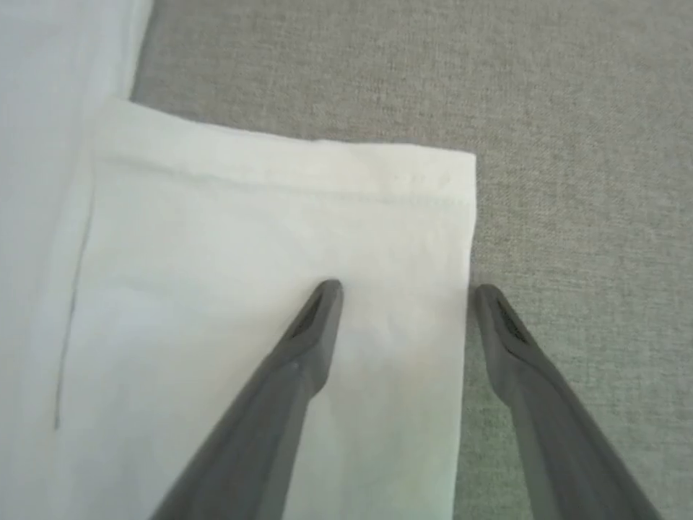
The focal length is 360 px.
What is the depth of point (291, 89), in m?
0.104
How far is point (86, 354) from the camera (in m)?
0.087
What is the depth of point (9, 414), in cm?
8.3
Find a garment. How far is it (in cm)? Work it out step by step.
Position in the image: (222, 215)
Opposite edges: (47, 306), (463, 336)
Span in the image = sqrt((463 - 47)^2 + (336 - 306)^2) = 417 px
True span ≈ 10.8 cm
Depth = focal length * true span / span in the image = 360 * 10.8 / 417 = 9.3 cm
